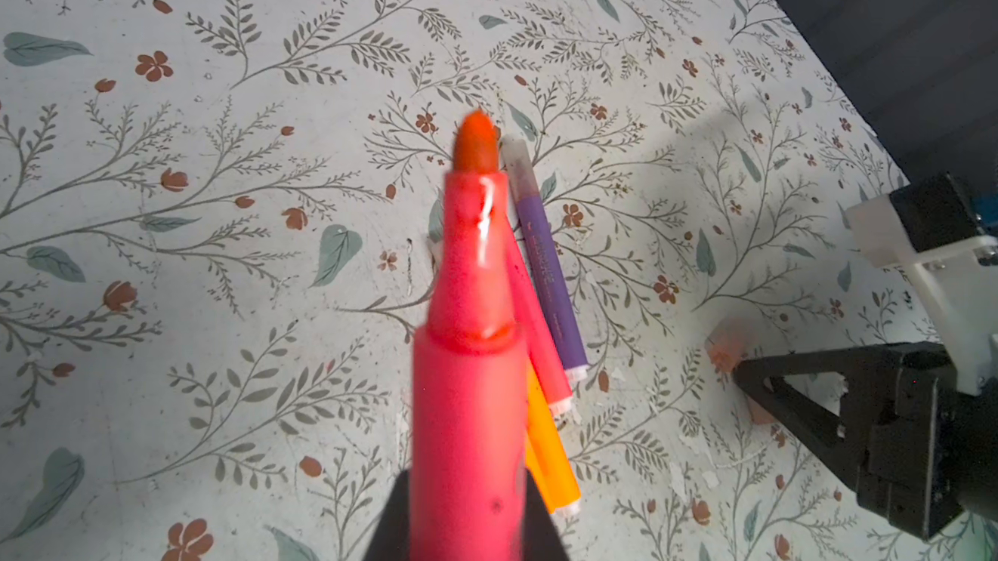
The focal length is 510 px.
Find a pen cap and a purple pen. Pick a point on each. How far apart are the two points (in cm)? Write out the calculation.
Pen cap: pixel (513, 147), depth ≈ 31.0 cm
Purple pen: pixel (548, 276), depth ≈ 28.0 cm
Offset in the image plane ≈ 7.1 cm
Depth offset = 31.0 − 28.0 = 3.0 cm
Distance = √(offset in the image plane² + depth offset²) = √(7.1² + 3.0²) = 7.7 cm
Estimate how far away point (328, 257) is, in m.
0.248
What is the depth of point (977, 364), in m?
0.223
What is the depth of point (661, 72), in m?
0.418
